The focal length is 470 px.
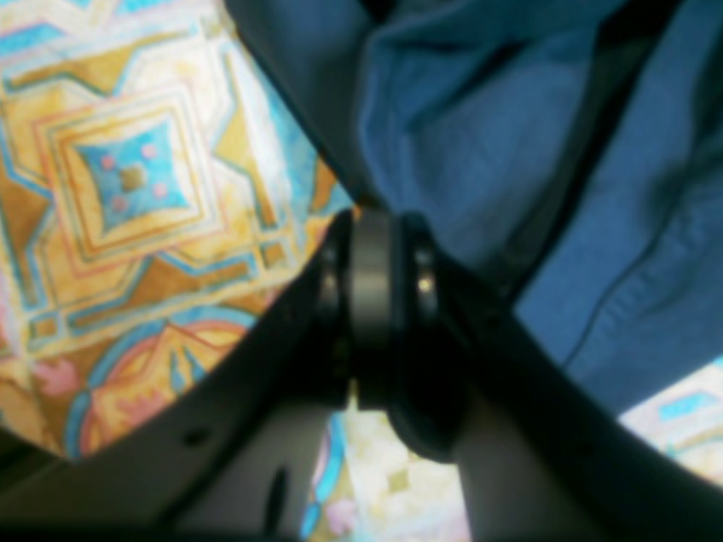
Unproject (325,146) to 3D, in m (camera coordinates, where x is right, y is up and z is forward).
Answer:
(-0.011, 0.037, 0.140)

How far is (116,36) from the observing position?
0.15 metres

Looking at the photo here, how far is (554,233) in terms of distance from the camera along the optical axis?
139 mm

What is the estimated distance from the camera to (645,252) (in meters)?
0.14

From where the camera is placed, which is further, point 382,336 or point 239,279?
point 239,279

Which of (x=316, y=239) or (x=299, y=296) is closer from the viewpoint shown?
(x=299, y=296)

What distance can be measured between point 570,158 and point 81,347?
0.16m

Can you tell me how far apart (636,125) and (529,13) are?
0.156 feet

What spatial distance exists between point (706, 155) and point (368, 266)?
0.12m

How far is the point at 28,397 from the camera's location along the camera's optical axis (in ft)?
0.49

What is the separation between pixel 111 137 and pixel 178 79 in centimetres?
2.8

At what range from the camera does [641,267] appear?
0.457 ft

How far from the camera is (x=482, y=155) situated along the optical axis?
0.14 metres

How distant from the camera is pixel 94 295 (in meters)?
0.15

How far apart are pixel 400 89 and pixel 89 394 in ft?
0.44

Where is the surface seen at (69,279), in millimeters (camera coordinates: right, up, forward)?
(-91, -3, 149)

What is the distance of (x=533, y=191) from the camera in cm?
14.1

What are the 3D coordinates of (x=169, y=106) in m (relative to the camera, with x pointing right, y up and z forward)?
(-0.060, 0.052, 0.150)

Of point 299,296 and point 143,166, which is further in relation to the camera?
point 143,166

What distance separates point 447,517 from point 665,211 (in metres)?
0.12

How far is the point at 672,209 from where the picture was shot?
0.461ft
